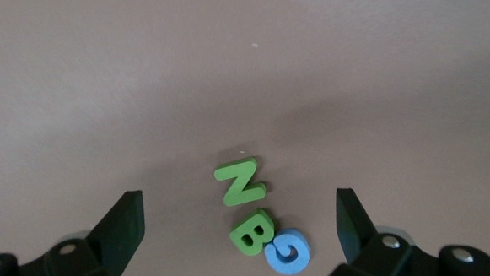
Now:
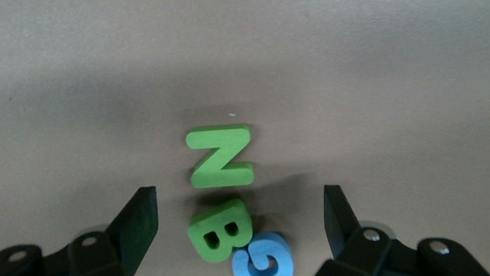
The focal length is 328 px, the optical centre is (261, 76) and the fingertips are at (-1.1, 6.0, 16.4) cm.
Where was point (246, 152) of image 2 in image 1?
[258, 175]
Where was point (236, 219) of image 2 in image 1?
[260, 223]
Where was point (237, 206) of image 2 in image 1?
[259, 214]
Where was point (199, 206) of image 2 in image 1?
[234, 218]
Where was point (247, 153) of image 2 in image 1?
[259, 176]
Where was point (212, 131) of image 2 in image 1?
[230, 166]
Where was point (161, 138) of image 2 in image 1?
[199, 177]
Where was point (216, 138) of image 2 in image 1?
[233, 171]
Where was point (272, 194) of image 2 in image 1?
[286, 201]
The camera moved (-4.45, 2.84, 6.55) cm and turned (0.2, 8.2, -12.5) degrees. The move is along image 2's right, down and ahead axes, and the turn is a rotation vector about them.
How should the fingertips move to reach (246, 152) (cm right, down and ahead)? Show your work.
Match in image 1: (258, 175)
Lens distortion: small
Corrected for the turn = (258, 175) rotated by (-0.2, -8.2, 12.5) degrees = (189, 170)
Disparity in x = 189 - 246 = -57 px
Pixels from centre = 189 - 261 = -72 px
Depth = (focal length · move right - pixels from centre · move ahead) / disparity = (328 · (-4.45) - (-72) · 6.55) / (-57) = (-1459.6 - (-471.6)) / (-57) = -988 / (-57) = 17.3 cm
Right of the camera = (x - centre x) · depth / focal length = (246 - 261) · 17.3 / 328 = -0.8 cm
Down from the camera = (y - centre y) · depth / focal length = (152 - 76) · 17.3 / 328 = 4.0 cm
From the fingertips = (right, down, depth) - fingertips = (-0.8, 4.0, 17.3) - (-1.1, 6.0, 16.4) = (0.3, -2.0, 0.9) cm
Would the fingertips close on that exact spot? no
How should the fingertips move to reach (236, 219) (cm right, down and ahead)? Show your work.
Match in image 1: (260, 223)
Lens distortion: small
Corrected for the turn = (260, 223) rotated by (-0.2, -8.2, 12.5) degrees = (180, 218)
Disparity in x = 180 - 236 = -56 px
Pixels from centre = 180 - 261 = -81 px
Depth = (focal length · move right - pixels from centre · move ahead) / disparity = (328 · (-4.45) - (-81) · 6.55) / (-56) = (-1459.6 - (-530.55)) / (-56) = -929.05 / (-56) = 16.6 cm
Right of the camera = (x - centre x) · depth / focal length = (236 - 261) · 16.6 / 328 = -1.3 cm
Down from the camera = (y - centre y) · depth / focal length = (219 - 76) · 16.6 / 328 = 7.2 cm
From the fingertips = (right, down, depth) - fingertips = (-1.3, 7.2, 16.6) - (-1.1, 6.0, 16.4) = (-0.2, 1.2, 0.2) cm
Would the fingertips close on that exact spot? maybe
